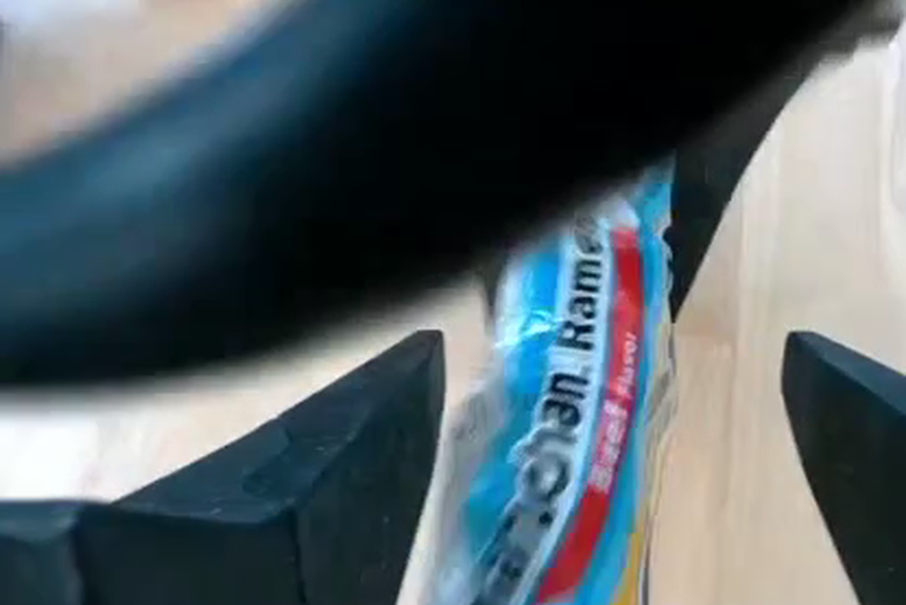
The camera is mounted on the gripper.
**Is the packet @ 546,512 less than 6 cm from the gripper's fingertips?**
Yes

